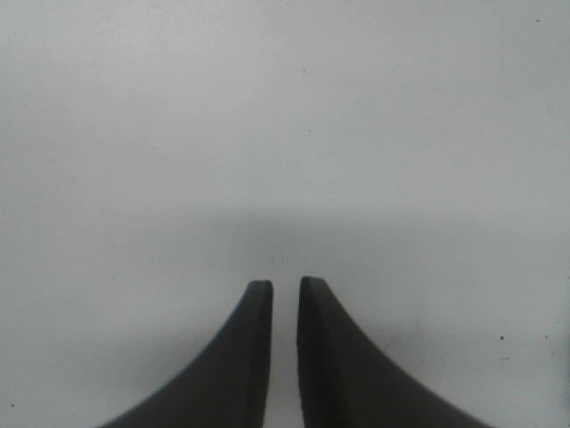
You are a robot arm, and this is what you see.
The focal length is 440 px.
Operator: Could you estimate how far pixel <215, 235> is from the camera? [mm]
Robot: 215 mm.
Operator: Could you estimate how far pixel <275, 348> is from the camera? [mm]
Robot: 228 mm.
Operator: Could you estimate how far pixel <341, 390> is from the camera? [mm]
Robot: 69 mm.
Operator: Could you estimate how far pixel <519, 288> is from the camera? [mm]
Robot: 244 mm.
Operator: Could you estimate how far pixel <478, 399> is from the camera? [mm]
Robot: 251 mm.
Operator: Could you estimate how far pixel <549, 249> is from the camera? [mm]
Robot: 243 mm.
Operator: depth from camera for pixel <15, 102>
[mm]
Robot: 193 mm.
